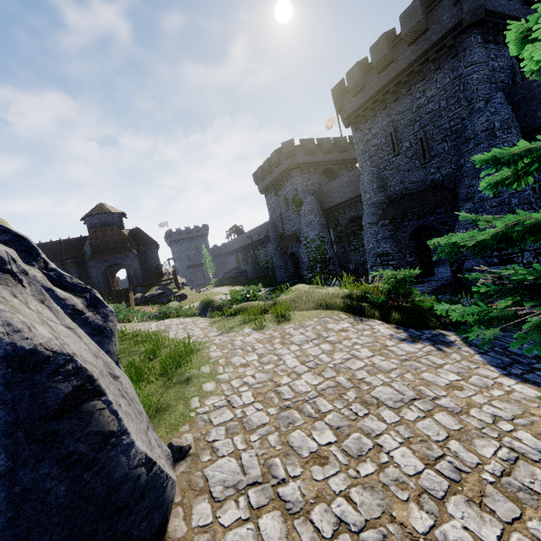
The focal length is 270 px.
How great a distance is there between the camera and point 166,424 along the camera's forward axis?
4199 millimetres

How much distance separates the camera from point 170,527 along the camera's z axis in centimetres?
279

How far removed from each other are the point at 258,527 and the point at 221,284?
61002 mm

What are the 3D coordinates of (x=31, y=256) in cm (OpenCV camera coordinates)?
(-427, -25, 484)

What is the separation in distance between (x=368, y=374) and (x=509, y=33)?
534cm

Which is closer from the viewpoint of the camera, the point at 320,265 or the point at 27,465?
the point at 27,465

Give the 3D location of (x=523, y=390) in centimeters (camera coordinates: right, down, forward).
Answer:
(416, 198, 445)

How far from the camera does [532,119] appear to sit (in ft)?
47.6

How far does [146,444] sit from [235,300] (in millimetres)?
10690

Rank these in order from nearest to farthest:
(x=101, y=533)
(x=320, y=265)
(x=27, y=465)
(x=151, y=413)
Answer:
(x=27, y=465), (x=101, y=533), (x=151, y=413), (x=320, y=265)

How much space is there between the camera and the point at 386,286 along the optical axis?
27.3ft

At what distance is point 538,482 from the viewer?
2949 mm

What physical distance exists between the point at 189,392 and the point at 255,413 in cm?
145

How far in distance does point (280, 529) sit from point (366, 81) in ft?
83.3

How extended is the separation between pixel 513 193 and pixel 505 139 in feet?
9.64

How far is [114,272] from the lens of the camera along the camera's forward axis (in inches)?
1898

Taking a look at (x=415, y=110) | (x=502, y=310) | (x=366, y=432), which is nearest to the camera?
(x=502, y=310)

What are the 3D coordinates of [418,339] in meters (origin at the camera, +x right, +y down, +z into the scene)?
(3.59, 1.67, 6.55)

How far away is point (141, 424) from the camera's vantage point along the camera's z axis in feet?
8.05

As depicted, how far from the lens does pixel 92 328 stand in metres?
4.93

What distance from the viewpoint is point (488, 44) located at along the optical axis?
1489 centimetres

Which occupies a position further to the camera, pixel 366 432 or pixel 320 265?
pixel 320 265

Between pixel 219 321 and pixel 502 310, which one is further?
pixel 219 321
